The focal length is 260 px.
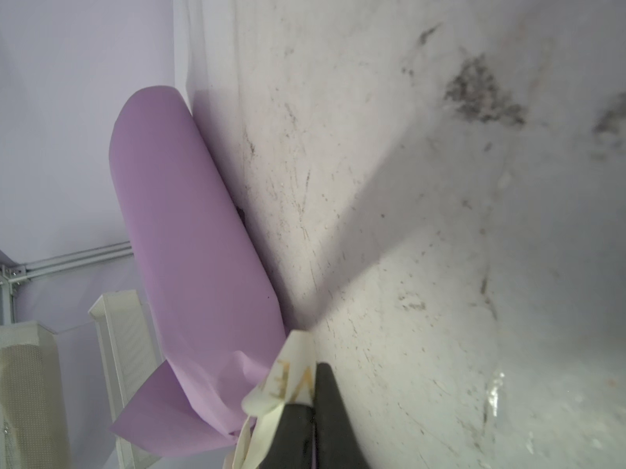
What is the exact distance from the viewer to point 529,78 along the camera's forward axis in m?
0.074

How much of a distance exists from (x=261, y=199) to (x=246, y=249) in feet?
0.150

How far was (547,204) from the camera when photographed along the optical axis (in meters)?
0.077

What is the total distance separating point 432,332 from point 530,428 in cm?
4.1

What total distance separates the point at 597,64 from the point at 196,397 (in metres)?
0.232

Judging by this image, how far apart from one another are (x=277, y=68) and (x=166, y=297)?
6.47 inches

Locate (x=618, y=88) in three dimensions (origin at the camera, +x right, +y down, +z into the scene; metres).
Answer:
(0.072, -0.032, 0.062)

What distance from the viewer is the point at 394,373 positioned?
0.482ft

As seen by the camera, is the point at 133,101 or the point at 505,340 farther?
the point at 133,101

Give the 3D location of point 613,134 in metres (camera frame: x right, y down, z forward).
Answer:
(0.073, -0.023, 0.064)

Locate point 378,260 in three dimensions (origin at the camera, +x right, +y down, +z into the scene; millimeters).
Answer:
(34, 13, 138)

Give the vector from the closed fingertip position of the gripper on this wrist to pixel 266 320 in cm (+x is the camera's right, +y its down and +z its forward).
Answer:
(-3.4, 1.4, 11.0)

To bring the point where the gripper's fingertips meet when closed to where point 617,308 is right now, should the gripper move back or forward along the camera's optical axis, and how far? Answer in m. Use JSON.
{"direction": "back", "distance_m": 0.025}

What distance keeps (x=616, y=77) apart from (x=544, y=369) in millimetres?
80

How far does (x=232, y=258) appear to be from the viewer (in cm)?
21.1

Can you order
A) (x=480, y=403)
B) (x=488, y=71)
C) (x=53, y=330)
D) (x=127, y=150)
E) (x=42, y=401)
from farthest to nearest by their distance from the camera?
(x=53, y=330), (x=42, y=401), (x=127, y=150), (x=480, y=403), (x=488, y=71)

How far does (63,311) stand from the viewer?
64.7 cm

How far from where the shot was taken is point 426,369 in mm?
128

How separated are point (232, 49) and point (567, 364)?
274 millimetres

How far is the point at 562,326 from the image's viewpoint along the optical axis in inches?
3.19

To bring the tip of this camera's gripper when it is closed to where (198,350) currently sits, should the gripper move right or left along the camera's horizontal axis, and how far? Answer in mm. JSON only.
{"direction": "left", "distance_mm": 73}

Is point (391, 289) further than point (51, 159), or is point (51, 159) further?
point (51, 159)

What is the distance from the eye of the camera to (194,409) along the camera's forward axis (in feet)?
0.637

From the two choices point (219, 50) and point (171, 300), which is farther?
point (219, 50)

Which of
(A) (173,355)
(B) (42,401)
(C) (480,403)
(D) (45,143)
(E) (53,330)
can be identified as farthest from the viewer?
(E) (53,330)

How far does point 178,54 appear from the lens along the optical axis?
0.362 meters

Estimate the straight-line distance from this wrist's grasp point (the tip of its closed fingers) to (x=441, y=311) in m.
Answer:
0.062
